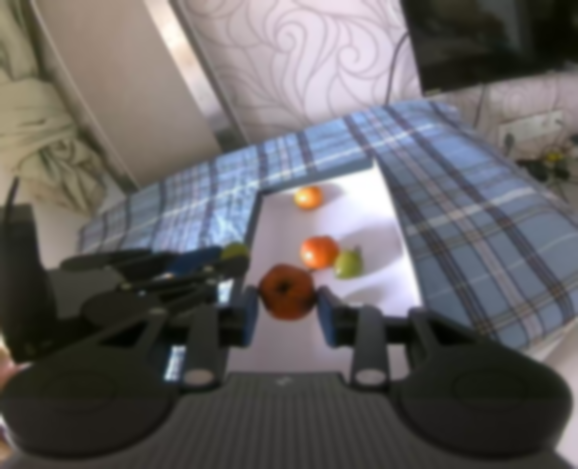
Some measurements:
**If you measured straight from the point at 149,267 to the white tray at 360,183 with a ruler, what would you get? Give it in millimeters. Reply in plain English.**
I'd say 284 millimetres.

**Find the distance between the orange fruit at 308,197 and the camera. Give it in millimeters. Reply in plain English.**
Close to 388 millimetres.

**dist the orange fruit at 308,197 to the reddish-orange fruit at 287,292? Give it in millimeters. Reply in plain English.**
Close to 264 millimetres.

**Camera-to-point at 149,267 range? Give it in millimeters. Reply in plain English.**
It's 217 millimetres away.

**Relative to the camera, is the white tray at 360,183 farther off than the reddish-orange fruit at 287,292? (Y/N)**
Y

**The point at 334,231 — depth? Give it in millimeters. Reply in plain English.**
Looks like 355 millimetres.

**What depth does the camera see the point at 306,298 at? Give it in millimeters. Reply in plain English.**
It's about 136 millimetres away.

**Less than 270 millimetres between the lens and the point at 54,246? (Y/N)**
N

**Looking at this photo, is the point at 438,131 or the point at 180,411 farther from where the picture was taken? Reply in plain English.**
the point at 438,131

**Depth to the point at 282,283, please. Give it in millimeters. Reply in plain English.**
I'd say 139 millimetres.

